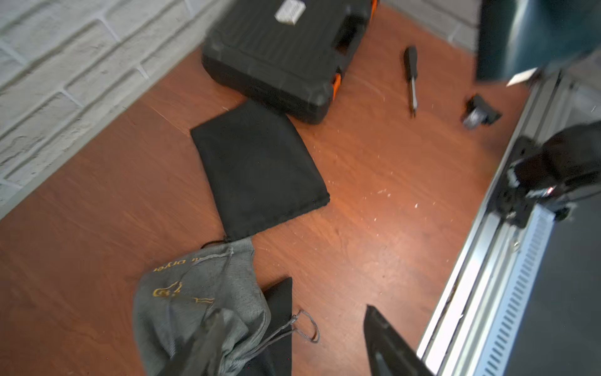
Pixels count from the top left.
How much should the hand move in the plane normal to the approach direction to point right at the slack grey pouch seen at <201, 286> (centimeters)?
12.6 cm left, 14.2 cm down
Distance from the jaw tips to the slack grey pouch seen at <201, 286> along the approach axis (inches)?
around 5.4 in
